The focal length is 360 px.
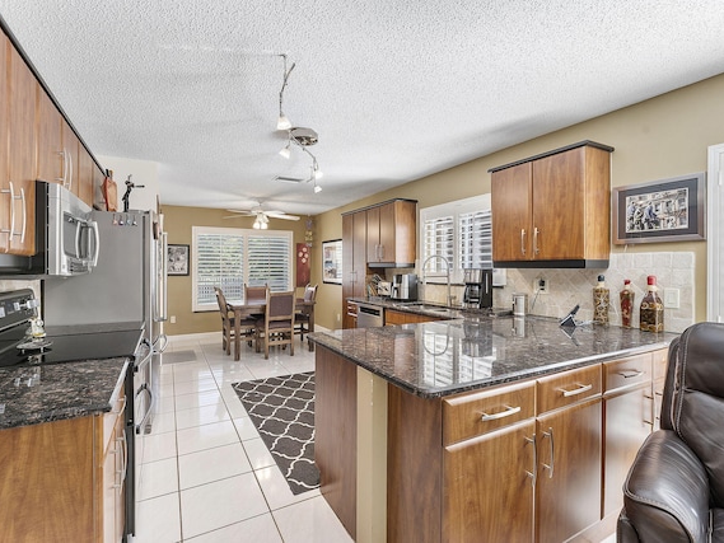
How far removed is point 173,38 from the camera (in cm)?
175

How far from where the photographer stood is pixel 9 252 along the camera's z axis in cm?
121

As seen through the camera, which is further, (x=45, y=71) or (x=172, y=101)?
(x=172, y=101)

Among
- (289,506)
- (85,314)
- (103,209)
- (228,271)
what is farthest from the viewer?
(228,271)

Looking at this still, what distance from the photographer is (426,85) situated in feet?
7.38

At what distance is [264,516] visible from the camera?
6.20 feet

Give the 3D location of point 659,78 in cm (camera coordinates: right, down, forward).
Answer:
(176, -115, 216)

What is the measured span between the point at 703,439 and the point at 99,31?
10.2ft

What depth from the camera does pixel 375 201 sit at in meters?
5.63

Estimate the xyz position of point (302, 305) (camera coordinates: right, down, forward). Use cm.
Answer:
(-95, 54, 562)

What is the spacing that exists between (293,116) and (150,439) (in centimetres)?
268

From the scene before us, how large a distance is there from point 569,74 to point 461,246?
203 cm

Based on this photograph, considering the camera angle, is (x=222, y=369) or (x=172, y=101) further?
(x=222, y=369)

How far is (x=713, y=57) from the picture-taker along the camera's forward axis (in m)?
1.96

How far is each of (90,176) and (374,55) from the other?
228cm

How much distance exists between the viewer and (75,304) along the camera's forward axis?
2332 millimetres

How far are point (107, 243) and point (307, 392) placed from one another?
2.29m

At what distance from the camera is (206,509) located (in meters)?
1.94

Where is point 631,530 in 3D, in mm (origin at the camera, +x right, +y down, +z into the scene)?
(795, 766, 1075)

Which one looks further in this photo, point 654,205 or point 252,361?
point 252,361

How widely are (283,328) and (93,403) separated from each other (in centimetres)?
423

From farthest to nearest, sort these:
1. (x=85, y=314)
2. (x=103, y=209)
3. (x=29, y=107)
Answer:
1. (x=103, y=209)
2. (x=85, y=314)
3. (x=29, y=107)

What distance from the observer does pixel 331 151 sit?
3.48 metres
